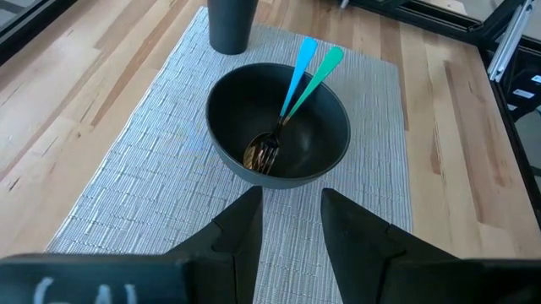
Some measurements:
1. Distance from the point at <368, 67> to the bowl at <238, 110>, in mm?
277 millimeters
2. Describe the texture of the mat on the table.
Woven, with fine ribbed lines
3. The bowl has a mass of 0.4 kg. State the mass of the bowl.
0.4 kg
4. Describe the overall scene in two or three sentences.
A dark bowl holding two utensils, one with a blue handle and one with a green handle, sits on a light grey woven placemat. A dark cup stands behind it, and the mat lies on a wooden tabletop. Black gripper fingers are visible at the bottom of the view.
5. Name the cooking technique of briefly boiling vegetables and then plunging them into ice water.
Blanching
